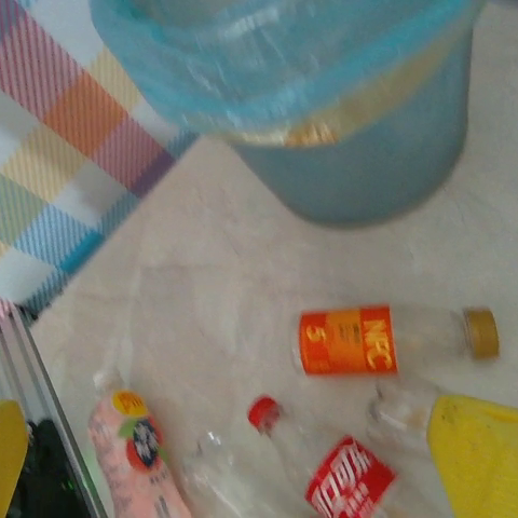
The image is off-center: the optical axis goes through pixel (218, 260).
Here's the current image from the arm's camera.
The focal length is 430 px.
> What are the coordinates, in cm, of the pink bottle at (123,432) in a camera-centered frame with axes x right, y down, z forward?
(-9.4, 16.9, 41.7)
